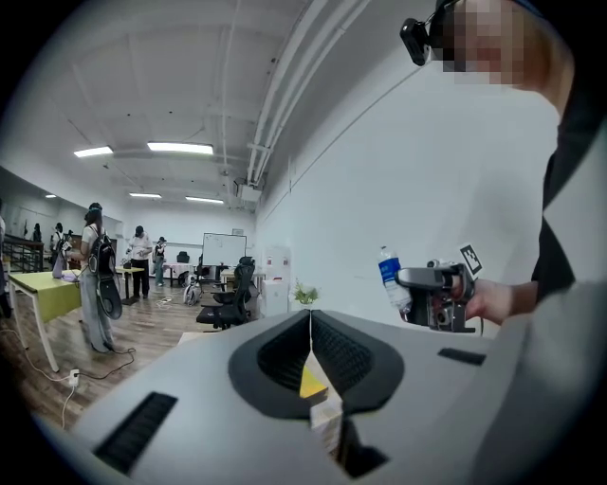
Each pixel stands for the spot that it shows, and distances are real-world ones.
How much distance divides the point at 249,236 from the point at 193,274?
258.8 cm

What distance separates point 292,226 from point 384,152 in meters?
1.370

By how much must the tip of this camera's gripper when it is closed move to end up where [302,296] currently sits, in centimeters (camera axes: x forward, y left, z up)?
(50.6, 2.4, -18.9)

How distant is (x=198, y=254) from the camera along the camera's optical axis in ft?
16.219

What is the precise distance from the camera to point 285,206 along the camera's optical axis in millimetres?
2158

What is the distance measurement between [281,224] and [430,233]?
6.744 ft

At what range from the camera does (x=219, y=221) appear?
524.9 cm

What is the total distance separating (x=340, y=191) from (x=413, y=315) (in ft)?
3.167

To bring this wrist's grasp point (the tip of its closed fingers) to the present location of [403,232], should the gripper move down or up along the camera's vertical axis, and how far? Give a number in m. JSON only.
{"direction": "up", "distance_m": 0.097}

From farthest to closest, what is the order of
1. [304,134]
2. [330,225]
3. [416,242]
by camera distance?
[304,134], [330,225], [416,242]

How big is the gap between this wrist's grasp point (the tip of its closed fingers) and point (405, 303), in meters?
0.161

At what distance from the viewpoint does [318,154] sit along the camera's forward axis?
4.377ft

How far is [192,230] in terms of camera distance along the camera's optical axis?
15.800ft

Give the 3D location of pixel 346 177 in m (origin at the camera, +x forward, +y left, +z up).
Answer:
(0.963, -0.295, 0.465)

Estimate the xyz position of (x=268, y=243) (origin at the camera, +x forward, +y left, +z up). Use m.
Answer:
(3.060, 0.801, -0.045)

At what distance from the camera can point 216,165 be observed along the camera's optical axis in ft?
10.051

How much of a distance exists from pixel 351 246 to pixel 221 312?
169.4 centimetres

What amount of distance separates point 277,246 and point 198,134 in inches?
118.33

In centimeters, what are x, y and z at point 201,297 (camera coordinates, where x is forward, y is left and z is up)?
(309.4, 269.3, -145.5)

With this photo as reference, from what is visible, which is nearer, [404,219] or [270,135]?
[404,219]

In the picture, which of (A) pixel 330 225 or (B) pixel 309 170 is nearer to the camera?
(A) pixel 330 225

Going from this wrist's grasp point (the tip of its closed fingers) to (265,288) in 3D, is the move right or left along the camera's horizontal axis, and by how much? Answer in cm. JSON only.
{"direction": "left", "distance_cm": 51.1}

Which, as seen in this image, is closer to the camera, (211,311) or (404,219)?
(404,219)

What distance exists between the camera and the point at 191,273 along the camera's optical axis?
426.8 cm

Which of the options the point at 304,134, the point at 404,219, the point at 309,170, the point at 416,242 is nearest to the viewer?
the point at 416,242

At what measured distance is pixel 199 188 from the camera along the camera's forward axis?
13.793 ft

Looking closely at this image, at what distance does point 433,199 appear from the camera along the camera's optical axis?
0.461m
